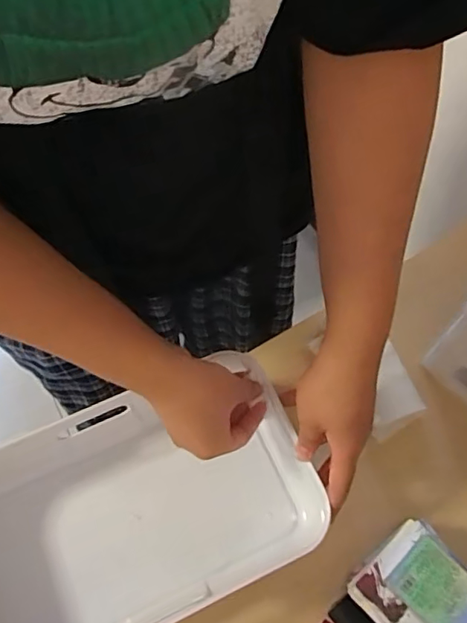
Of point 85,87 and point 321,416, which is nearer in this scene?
point 85,87

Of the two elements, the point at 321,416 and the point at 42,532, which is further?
the point at 42,532

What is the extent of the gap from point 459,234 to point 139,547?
0.567 m

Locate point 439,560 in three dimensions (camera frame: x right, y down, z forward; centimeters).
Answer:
(16.1, 19.5, 41.9)

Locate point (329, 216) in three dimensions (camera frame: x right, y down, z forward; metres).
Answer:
(0.062, -0.062, 0.347)

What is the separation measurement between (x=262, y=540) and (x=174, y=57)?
1.335 ft

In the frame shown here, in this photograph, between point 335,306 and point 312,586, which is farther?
point 312,586

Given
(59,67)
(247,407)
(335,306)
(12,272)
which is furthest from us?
(247,407)

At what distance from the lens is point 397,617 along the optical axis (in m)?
0.414

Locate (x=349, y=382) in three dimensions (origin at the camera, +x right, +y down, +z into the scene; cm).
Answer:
(8.2, 5.0, 37.4)

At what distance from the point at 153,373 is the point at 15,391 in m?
1.060

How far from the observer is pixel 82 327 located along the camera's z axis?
344 mm

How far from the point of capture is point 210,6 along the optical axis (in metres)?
0.209

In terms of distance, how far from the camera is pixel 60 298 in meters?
0.340

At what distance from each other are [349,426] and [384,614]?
0.518 ft

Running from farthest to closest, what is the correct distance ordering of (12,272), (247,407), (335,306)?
1. (247,407)
2. (335,306)
3. (12,272)

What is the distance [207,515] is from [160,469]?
2.41 inches

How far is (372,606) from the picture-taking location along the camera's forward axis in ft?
1.378

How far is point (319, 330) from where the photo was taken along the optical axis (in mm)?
542

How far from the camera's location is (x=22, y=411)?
1286 millimetres

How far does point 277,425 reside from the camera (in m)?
0.518

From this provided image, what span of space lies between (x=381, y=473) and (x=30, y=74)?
0.445 m

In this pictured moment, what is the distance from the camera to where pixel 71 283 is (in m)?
0.347
